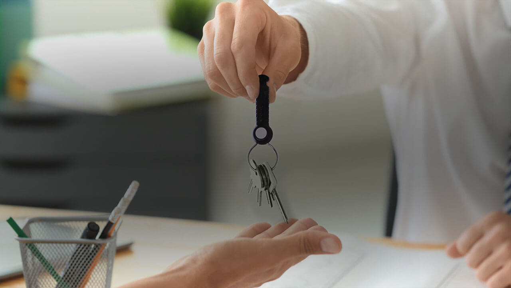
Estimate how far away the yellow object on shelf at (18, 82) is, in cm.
292.8
